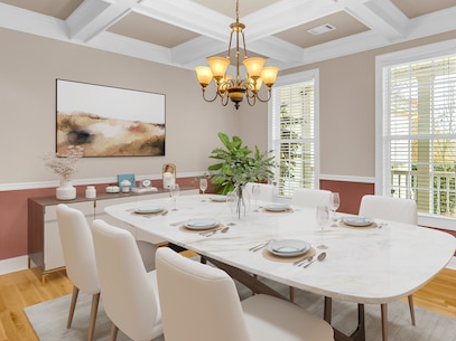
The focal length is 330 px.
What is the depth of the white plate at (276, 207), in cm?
259.2
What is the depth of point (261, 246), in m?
1.68
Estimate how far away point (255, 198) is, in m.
2.75
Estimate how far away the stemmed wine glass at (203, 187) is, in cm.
268.8
